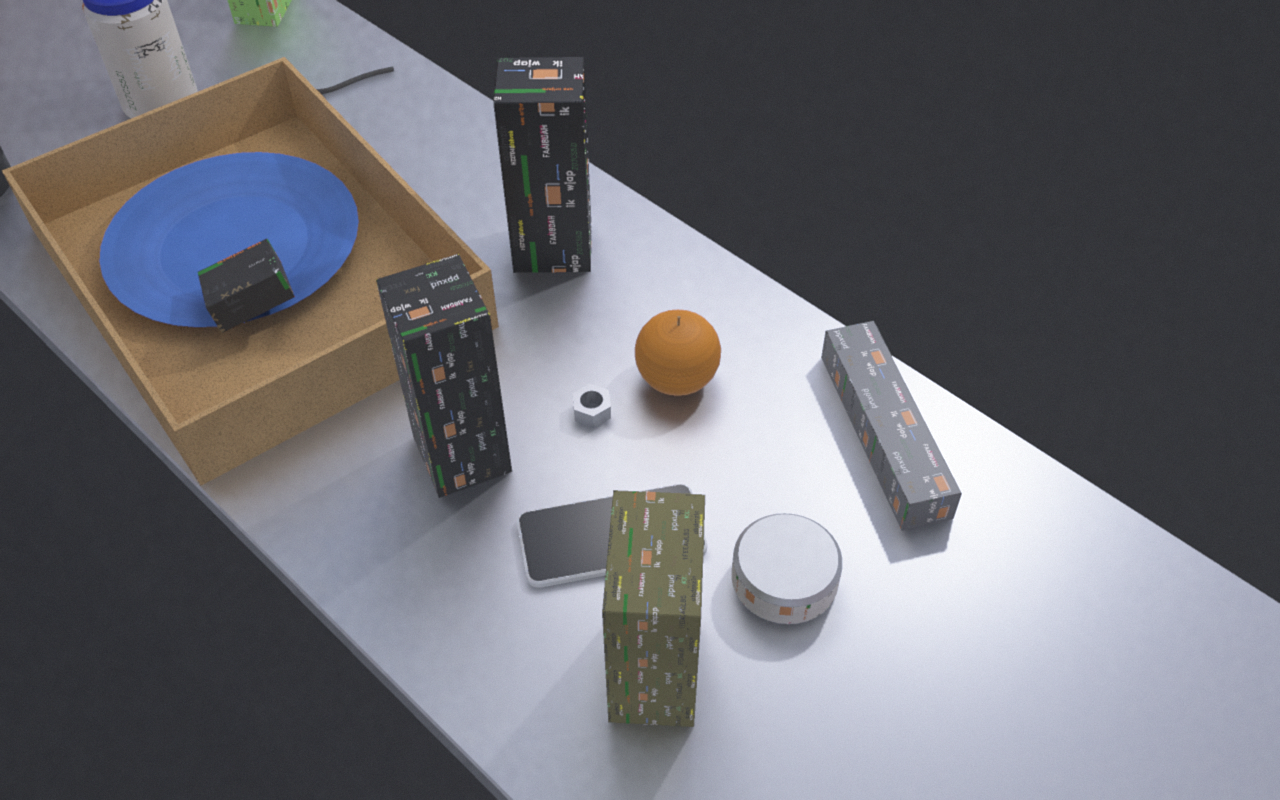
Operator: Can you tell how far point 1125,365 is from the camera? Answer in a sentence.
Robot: I'd say 2373 mm.
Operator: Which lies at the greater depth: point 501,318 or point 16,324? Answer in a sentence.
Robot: I'd go with point 16,324.
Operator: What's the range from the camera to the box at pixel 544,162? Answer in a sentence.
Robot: I'd say 1105 mm.
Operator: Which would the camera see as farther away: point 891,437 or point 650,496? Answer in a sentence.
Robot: I think point 891,437.
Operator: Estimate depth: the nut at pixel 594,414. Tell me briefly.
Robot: Roughly 1077 mm.
